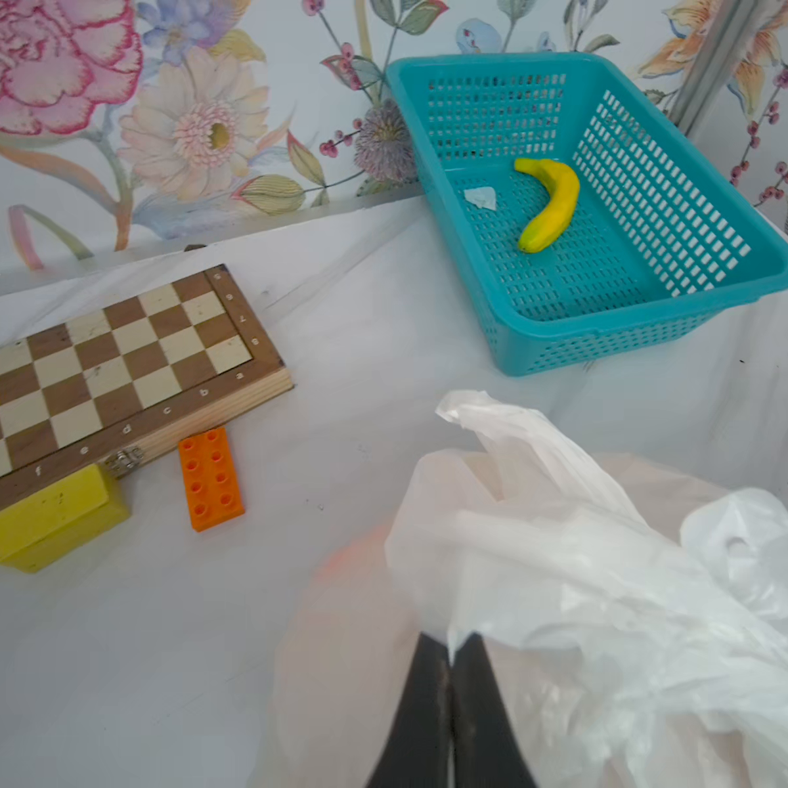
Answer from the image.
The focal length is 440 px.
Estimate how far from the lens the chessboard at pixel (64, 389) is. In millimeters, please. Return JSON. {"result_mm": 308}
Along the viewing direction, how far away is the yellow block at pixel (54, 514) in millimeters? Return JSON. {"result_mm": 267}
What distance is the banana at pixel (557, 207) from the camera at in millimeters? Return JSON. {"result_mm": 467}
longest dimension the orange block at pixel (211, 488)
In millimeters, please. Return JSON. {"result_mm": 65}
